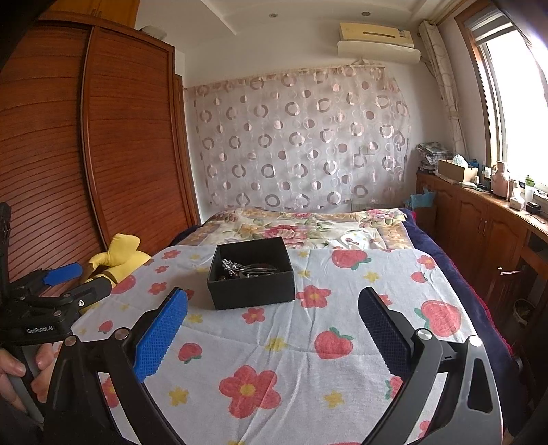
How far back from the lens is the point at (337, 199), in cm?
208.0 cm.
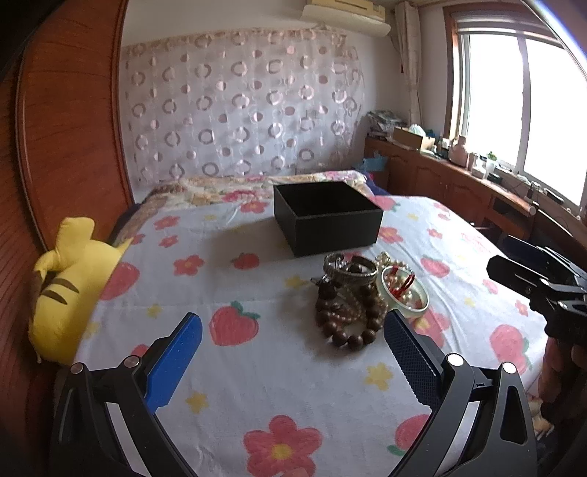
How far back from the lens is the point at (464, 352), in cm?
16.3 cm.
